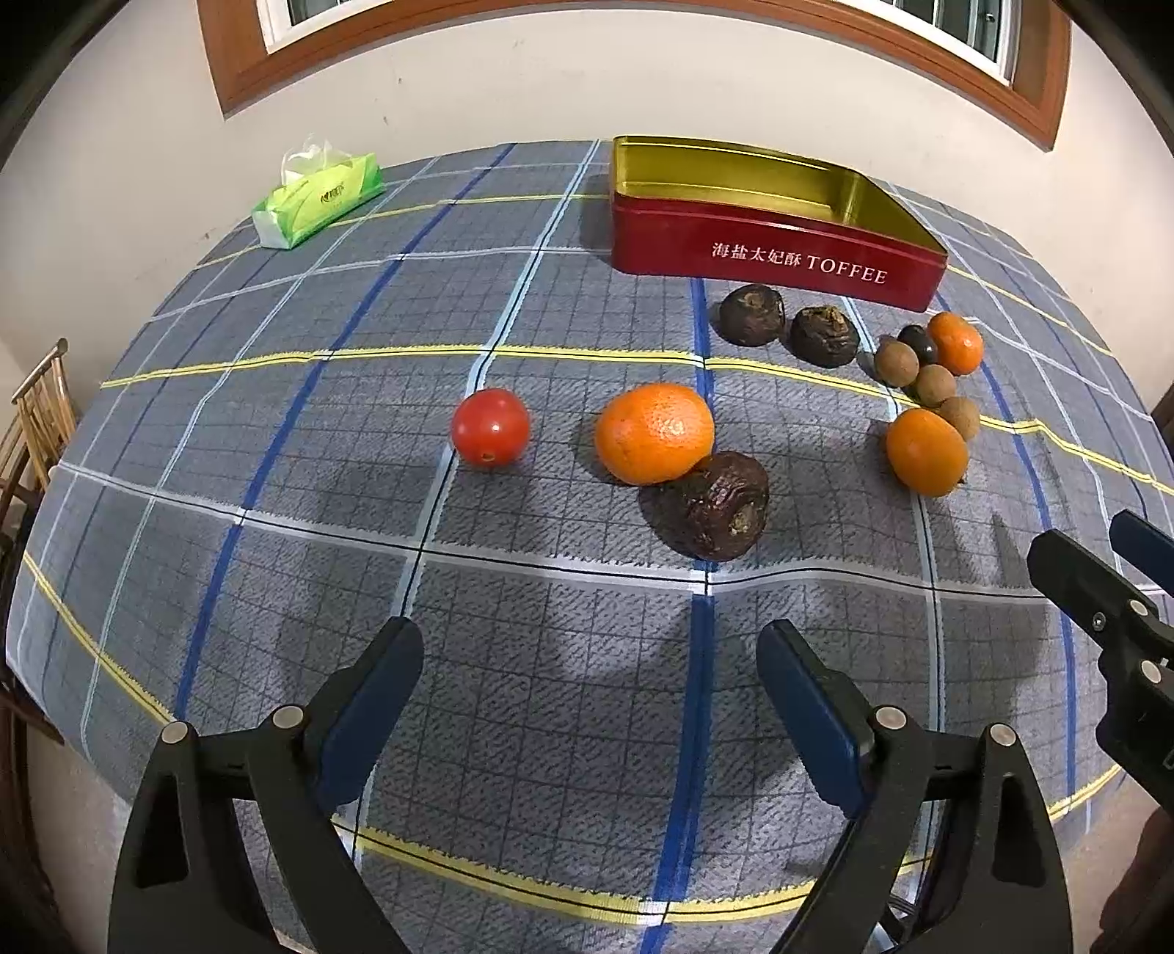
If someone pokes the right side of the dark wrinkled fruit near x=716, y=507 from the camera's perspective, does it slide closer or farther with respect to the green tissue pack?
=> closer
If the green tissue pack gets picked up only if it is not closer to the camera than the dark wrinkled fruit near x=716, y=507, does the green tissue pack get picked up?
=> yes
Seen from the camera, does reaching the green tissue pack from its right put the hand between the dark wrinkled fruit near x=716, y=507 and the green tissue pack?
=> yes
In 'the green tissue pack is ___ the camera than the red tomato near x=490, y=428', which phrase, farther from or closer to, would make the sentence wrong?
=> closer to
Suppose a robot drags the empty red toffee tin near x=778, y=235 a little to the right. Relative to the image, is that away from the centre or toward the centre?
=> away from the centre
If a scanner read this picture from top to bottom, which of the dark wrinkled fruit near x=716, y=507 or the green tissue pack would get scanned first?
=> the green tissue pack
